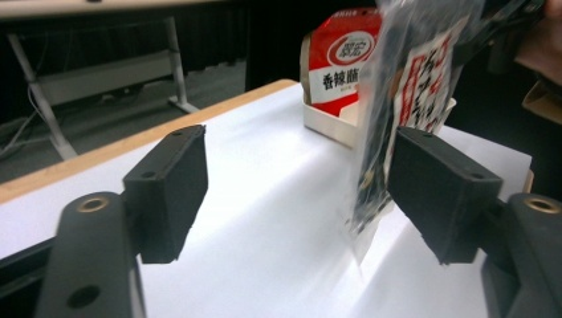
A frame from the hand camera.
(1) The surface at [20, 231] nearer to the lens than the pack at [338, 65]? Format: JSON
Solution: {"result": true}
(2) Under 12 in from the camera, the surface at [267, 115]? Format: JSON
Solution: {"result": false}
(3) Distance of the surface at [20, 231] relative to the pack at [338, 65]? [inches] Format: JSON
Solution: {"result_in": 19.9}
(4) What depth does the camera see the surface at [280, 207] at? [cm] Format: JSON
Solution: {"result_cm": 38.5}
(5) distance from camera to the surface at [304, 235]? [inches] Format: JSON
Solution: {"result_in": 13.7}
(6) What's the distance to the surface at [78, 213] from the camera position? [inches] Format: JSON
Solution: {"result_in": 2.7}
